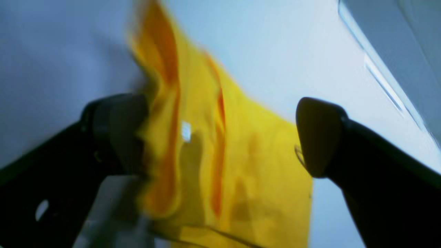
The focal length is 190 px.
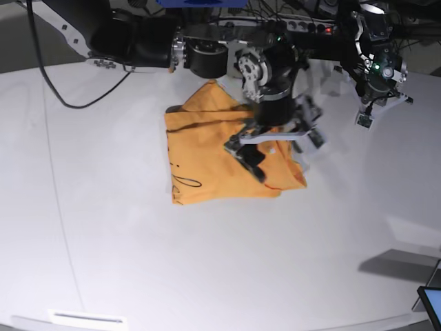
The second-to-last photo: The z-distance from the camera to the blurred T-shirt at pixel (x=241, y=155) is 21.7 centimetres.
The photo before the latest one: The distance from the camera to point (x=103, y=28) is 18.7 centimetres.
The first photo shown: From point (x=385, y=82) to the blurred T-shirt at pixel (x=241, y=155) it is 63.0 centimetres.
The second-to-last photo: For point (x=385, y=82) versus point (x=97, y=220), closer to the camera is point (x=97, y=220).
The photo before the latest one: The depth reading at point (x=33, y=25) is 15.8 centimetres.
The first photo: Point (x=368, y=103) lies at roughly 47.4 centimetres from the camera.
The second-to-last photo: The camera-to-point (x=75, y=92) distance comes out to 16.7 centimetres.
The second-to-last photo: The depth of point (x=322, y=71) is 39.2 centimetres.
